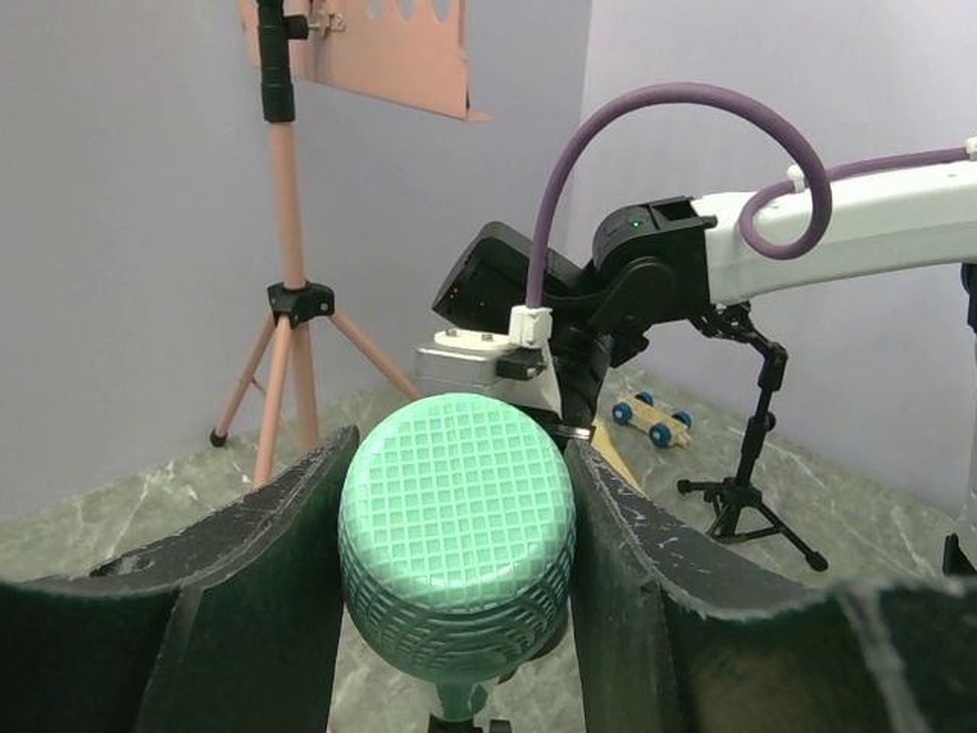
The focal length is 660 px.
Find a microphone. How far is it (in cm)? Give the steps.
Position in the image: (455, 515)
Edges: (362, 634), (553, 443)
Size in the image = √((553 − 362)² + (634 − 443)²) = 270 px
Real size ≈ 4.3 cm
Depth = focal length × real size ÷ size in the image = 660 × 4.3 ÷ 270 = 10.5 cm
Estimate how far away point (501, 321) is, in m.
0.410
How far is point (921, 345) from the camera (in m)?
0.779
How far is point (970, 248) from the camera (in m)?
0.367
